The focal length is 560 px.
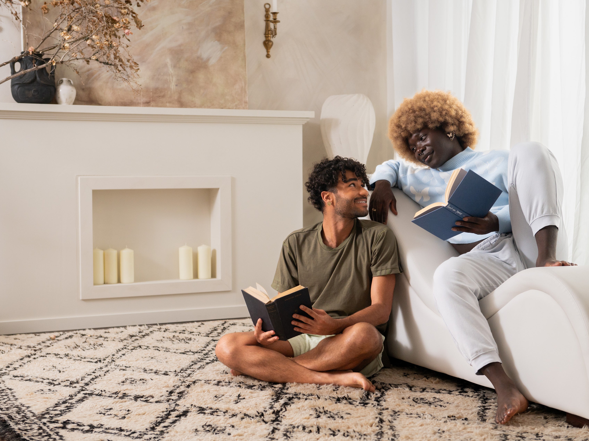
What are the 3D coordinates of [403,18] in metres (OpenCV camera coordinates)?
(0.67, -1.25, 3.49)

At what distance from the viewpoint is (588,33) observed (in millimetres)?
2196

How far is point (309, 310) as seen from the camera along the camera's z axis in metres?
1.72

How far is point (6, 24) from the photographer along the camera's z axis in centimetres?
302

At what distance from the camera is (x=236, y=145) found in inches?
122

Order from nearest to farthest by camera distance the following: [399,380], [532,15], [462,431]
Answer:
[462,431] < [399,380] < [532,15]

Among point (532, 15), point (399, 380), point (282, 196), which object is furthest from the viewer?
point (282, 196)

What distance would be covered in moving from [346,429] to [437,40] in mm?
2446

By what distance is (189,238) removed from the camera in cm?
327

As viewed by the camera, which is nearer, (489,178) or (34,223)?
(489,178)

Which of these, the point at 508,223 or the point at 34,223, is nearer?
the point at 508,223

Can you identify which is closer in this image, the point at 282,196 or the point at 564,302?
the point at 564,302

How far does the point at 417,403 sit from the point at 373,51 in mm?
2695

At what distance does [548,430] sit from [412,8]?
2.72 m

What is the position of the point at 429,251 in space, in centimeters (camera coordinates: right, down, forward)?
(48, 11, 202)

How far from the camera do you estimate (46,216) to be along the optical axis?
2797 mm

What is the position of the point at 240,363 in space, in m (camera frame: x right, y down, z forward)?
(-0.18, 0.47, 1.86)

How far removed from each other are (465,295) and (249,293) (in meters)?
0.65

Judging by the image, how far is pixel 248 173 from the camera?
3.12 metres

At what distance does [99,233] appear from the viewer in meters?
3.12

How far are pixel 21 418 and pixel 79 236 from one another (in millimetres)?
1415

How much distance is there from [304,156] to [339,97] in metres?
0.43

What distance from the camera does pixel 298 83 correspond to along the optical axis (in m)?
3.61
